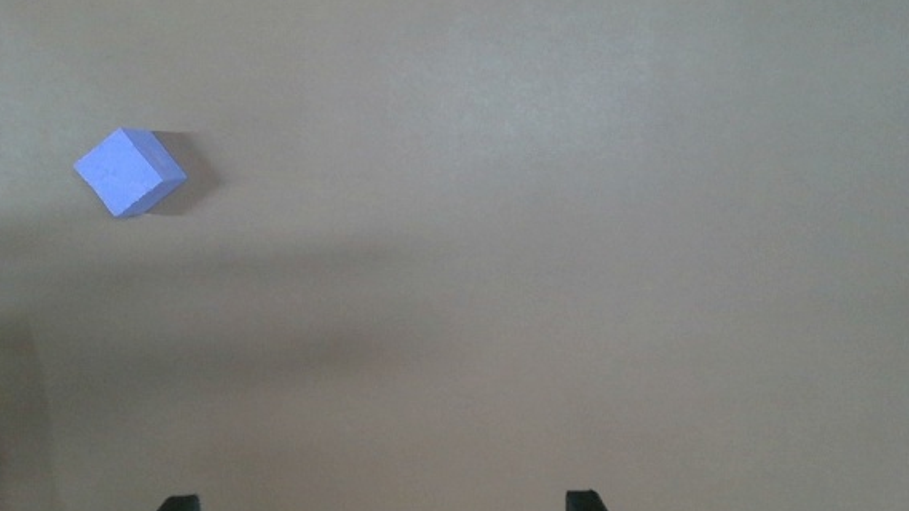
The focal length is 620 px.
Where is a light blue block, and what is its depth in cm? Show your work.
Position in the image: (130, 170)
Endpoints: (99, 196), (162, 145)
Size in pixels = sqrt((162 - 99)^2 + (196 - 145)^2) = 81 px
Physical size: about 7.4 cm
Depth = focal length * physical size / size in pixels = 620 * 7.4 / 81 = 56.6 cm
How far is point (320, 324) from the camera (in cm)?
64.0
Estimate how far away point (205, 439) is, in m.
0.664
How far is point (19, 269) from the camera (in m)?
0.633
